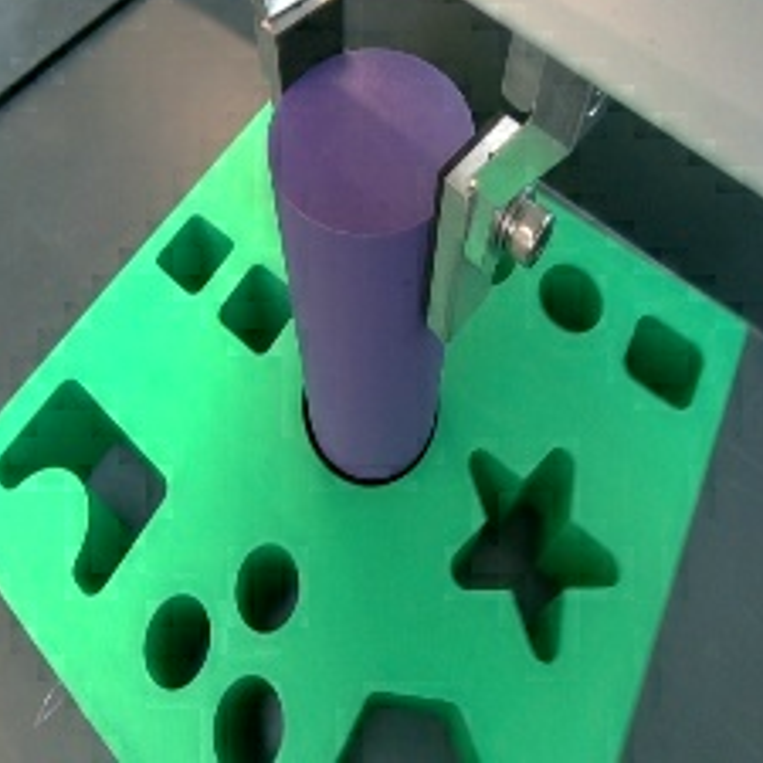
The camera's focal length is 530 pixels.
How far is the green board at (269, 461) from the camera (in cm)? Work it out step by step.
Physical size: about 24.6 cm
Edge pixels: (24, 384), (668, 586)
Apparent size = sqrt((668 - 24)^2 + (586 - 384)^2) = 675 px
Depth = focal length * physical size / apparent size = 530 * 24.6 / 675 = 19.3 cm
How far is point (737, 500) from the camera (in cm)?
23.5
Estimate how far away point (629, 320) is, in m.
0.217
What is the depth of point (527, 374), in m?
0.209
